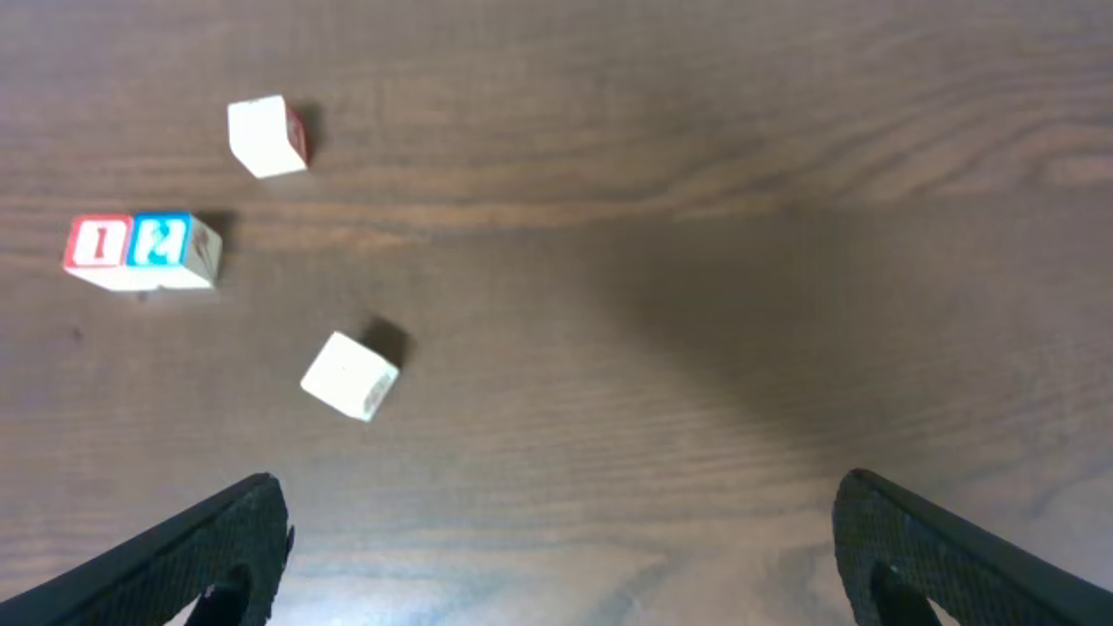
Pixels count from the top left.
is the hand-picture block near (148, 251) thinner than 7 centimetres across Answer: Yes.
